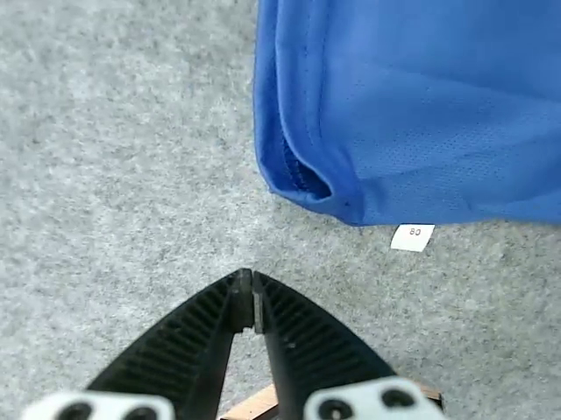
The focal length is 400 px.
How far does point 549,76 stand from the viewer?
0.14 m

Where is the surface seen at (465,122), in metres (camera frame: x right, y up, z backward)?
(0.072, 0.032, -0.149)

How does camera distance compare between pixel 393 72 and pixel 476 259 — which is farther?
pixel 476 259

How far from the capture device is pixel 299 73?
0.14 m

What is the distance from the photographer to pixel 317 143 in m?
0.15

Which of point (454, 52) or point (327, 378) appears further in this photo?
point (454, 52)

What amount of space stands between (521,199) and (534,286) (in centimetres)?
5.3

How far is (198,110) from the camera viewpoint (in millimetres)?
147

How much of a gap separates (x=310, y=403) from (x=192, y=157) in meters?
0.11

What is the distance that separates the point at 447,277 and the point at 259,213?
3.63 inches

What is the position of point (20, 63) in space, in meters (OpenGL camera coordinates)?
(-0.087, 0.050, -0.139)

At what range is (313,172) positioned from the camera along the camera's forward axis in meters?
0.15

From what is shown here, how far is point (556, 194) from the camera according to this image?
16.1cm

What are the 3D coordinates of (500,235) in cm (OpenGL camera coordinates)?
(9.9, -1.2, -17.4)

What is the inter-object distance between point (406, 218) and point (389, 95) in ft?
0.17

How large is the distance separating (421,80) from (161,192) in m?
0.11

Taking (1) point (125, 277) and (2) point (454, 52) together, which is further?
(1) point (125, 277)

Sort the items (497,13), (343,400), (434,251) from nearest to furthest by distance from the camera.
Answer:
(343,400) < (497,13) < (434,251)

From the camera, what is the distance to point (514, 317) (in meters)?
0.20

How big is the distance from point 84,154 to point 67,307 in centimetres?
7.8

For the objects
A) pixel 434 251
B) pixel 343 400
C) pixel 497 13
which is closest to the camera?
pixel 343 400

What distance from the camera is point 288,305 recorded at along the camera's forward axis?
0.11 m

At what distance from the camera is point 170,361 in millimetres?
87
